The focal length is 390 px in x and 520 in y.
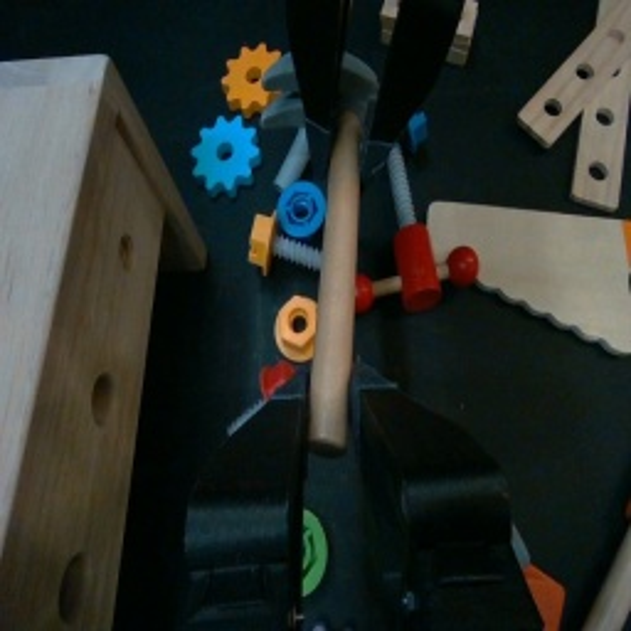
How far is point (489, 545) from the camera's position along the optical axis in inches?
2.80

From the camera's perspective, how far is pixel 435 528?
0.231 feet

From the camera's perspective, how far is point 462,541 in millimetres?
71

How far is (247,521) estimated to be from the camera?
70 millimetres

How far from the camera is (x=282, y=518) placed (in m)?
0.070
